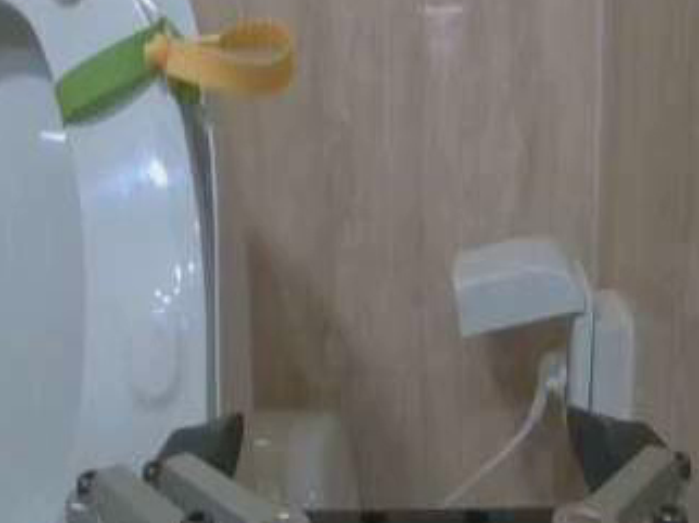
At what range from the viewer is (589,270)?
2.471 feet

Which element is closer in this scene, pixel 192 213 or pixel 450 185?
pixel 192 213

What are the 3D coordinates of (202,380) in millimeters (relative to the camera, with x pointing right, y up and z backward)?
(-88, -53, -429)

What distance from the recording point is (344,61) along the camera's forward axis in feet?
2.458

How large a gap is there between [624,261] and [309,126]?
34.2 centimetres

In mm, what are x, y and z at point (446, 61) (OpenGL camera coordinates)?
(103, 160, -738)

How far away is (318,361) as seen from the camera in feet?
2.659

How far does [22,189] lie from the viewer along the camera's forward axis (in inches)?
19.78

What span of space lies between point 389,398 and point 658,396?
323 mm

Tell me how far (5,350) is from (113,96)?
172 millimetres

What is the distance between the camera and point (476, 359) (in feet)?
2.585

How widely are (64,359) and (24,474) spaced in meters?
0.074

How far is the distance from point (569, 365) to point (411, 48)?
0.968 ft

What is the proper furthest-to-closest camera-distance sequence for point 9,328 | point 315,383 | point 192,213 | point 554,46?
point 315,383 > point 554,46 > point 9,328 > point 192,213

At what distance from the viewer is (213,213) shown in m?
0.454

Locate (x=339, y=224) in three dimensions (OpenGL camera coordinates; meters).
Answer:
(-0.010, 0.032, -0.780)

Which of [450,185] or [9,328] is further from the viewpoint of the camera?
[450,185]

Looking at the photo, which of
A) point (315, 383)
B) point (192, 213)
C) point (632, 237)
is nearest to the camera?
point (192, 213)

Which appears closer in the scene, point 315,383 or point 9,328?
point 9,328

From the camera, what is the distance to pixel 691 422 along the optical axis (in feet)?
1.604

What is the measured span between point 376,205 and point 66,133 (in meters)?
0.382

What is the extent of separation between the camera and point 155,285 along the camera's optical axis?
438 mm

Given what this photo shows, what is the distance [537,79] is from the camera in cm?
73.0
